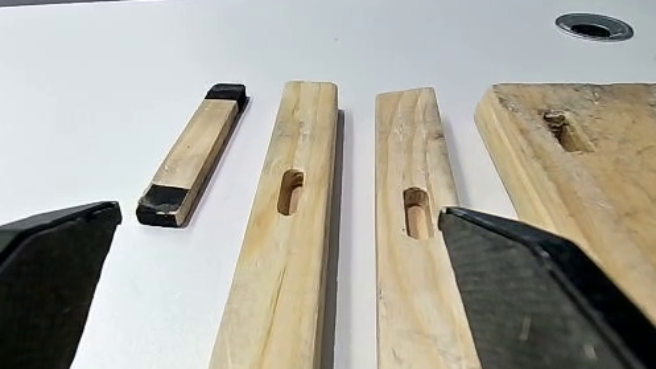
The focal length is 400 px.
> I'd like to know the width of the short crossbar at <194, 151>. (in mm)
28 mm.
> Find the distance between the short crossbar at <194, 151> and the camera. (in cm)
23 cm.
